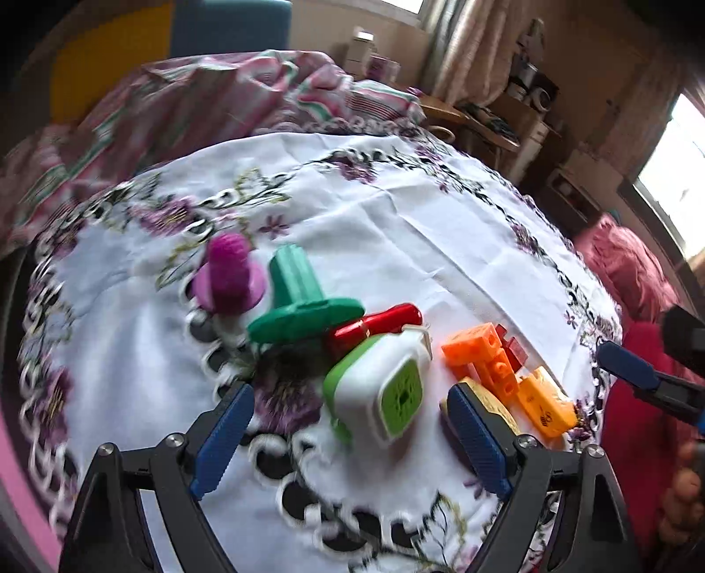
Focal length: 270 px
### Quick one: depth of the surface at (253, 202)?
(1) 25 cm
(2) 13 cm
1

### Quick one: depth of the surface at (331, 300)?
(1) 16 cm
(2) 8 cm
1

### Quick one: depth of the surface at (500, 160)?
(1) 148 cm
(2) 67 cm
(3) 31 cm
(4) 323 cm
1

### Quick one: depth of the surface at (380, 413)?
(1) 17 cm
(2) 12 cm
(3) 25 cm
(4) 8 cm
2

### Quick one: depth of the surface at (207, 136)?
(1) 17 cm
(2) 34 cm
2

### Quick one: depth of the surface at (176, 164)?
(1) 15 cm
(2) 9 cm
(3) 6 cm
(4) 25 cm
4

